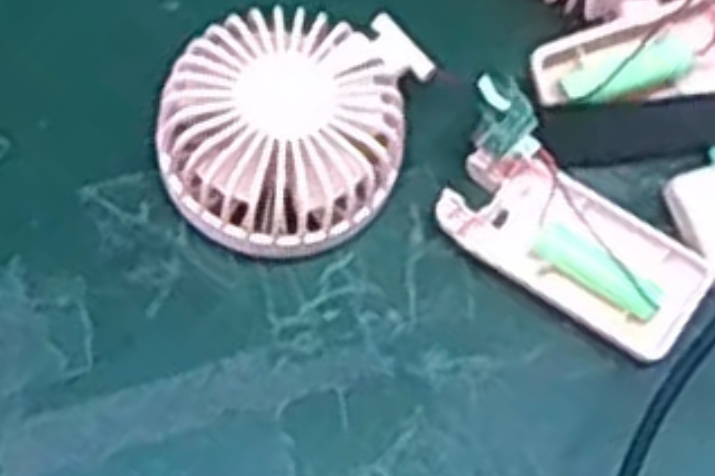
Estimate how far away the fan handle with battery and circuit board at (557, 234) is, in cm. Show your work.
Edges: (477, 82), (705, 297)
Real size ≈ 10.9 cm
Apparent size = sqrt((705 - 477)^2 + (297 - 82)^2) = 313 px
Focal length ≈ 1430 px
Distance from the camera = focal length * real size / apparent size = 1430 * 10.9 / 313 = 49.8 cm
